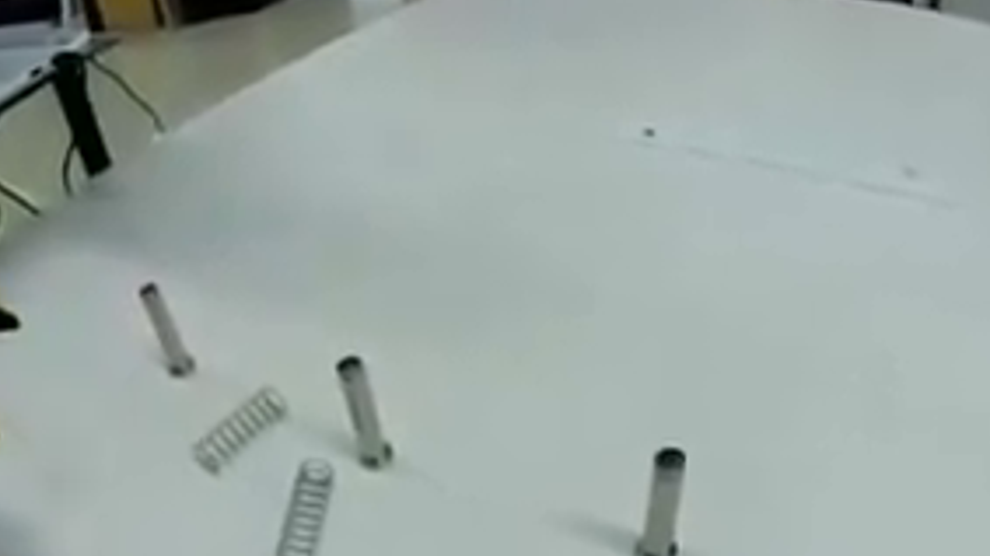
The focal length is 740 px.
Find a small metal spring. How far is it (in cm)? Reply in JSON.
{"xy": [313, 487], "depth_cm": 33.4}
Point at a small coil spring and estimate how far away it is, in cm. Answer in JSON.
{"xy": [264, 407], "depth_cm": 38.6}
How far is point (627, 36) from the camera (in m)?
0.79
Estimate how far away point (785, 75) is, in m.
0.65
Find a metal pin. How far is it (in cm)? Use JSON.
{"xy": [669, 470], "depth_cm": 23.8}
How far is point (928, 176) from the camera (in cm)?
46.2
